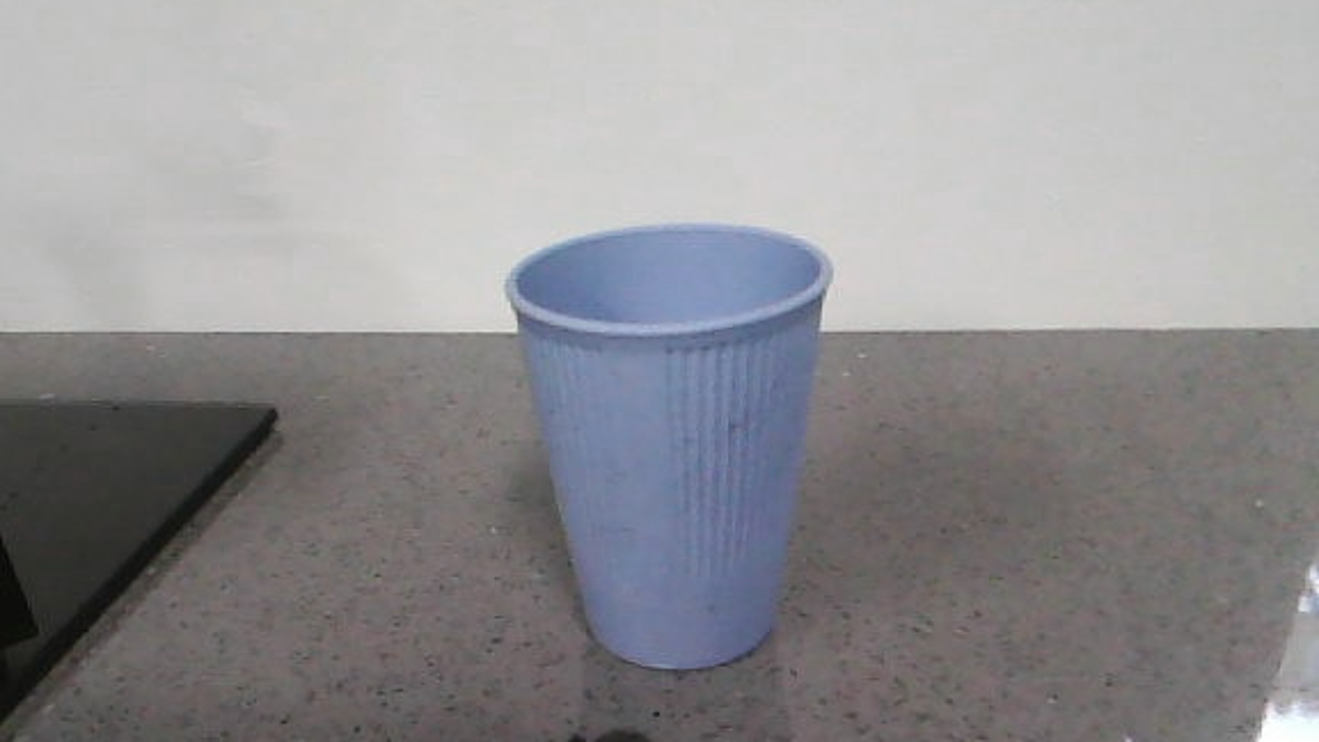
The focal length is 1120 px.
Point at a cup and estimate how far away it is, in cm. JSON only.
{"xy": [669, 335], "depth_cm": 24.7}
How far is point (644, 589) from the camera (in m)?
0.30
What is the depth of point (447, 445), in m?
0.45
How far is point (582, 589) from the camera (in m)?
0.32
